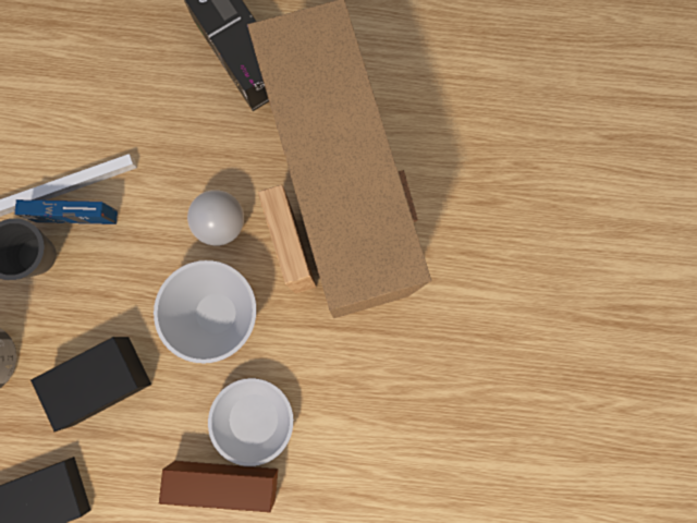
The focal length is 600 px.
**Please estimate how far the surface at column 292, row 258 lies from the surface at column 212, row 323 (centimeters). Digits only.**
15.5

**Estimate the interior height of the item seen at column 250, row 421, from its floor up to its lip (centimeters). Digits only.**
2.0

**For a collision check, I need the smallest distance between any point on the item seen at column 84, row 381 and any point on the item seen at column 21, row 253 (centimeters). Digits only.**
9.2

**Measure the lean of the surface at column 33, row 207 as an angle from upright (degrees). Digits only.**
90

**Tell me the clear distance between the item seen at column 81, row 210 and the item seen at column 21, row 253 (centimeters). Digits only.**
0.5

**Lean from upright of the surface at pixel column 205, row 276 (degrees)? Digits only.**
27

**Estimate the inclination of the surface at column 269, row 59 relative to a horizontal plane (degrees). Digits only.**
0

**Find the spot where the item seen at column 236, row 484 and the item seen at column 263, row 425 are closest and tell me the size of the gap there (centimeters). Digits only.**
0.6

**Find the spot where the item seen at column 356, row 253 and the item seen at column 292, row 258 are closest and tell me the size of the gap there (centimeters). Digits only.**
0.8

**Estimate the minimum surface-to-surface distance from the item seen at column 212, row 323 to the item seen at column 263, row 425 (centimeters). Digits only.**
3.1

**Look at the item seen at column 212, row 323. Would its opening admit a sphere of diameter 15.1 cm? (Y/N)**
N.

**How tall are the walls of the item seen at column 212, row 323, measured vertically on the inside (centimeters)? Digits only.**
4.9

